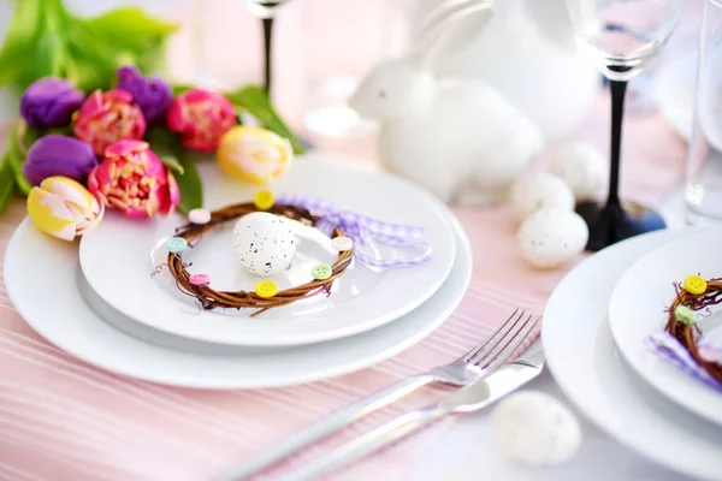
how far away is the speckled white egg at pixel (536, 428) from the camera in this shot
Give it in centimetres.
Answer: Approximately 63.3 centimetres
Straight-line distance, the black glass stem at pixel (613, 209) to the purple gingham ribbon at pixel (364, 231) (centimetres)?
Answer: Approximately 16.6 centimetres
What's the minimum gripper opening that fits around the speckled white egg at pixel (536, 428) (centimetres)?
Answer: Approximately 4.4 centimetres
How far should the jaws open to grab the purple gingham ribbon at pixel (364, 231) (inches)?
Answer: Approximately 1.0 inches
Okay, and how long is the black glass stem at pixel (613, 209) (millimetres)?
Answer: Approximately 110 millimetres
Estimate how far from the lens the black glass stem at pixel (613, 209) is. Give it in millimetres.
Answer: Approximately 849 millimetres
